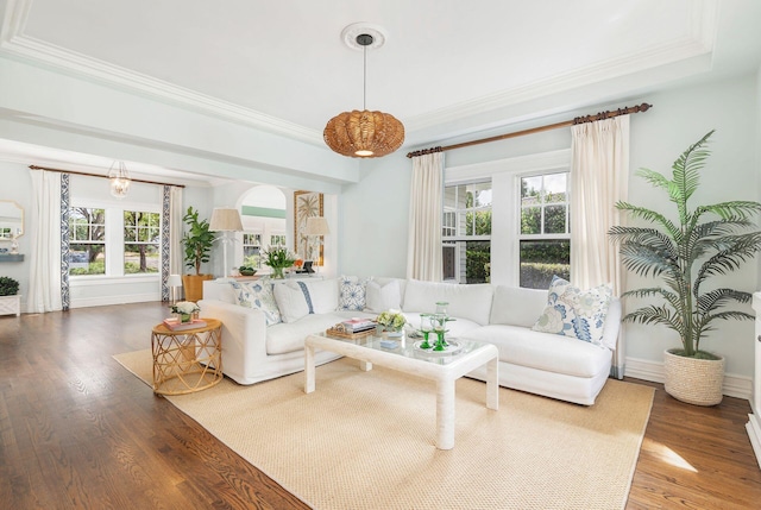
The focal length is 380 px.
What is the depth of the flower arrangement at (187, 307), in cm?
317.6
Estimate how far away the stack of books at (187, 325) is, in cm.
318.1
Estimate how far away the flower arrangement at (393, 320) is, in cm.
304.9
